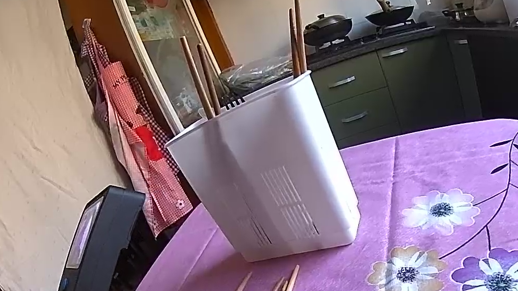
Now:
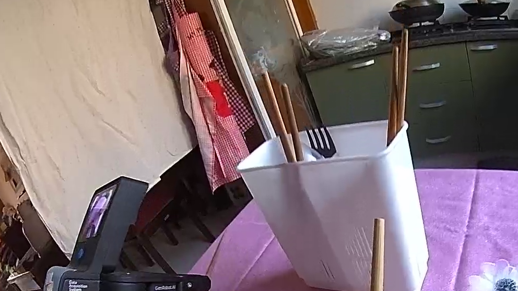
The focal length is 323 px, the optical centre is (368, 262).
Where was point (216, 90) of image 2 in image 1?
[146, 135]
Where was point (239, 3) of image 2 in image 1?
[159, 48]
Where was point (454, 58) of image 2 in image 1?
[367, 69]
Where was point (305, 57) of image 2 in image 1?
[225, 94]
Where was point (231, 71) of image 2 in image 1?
[157, 115]
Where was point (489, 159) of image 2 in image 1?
hidden
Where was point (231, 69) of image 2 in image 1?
[157, 113]
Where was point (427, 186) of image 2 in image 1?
[351, 159]
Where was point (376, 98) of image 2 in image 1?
hidden
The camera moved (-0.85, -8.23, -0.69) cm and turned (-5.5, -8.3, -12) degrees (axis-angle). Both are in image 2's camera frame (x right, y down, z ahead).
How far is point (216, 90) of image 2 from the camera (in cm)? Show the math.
Match in image 1: (146, 135)
Lens distortion: too large to triangulate
Estimated depth: about 103.9 cm
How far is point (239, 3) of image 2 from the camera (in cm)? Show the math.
Match in image 1: (159, 48)
Lens distortion: too large to triangulate
Estimated depth: about 96.5 cm
